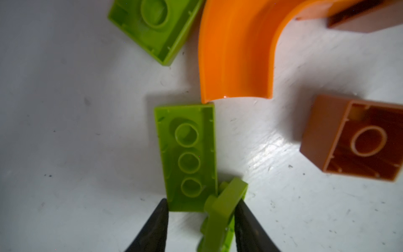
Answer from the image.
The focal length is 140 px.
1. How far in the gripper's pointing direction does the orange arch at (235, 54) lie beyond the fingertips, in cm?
1.2 centimeters
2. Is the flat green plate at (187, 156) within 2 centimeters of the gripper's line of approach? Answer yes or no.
no
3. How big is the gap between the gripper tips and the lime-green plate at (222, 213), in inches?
1.0 inches
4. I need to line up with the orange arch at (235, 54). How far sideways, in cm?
1.7 centimeters right
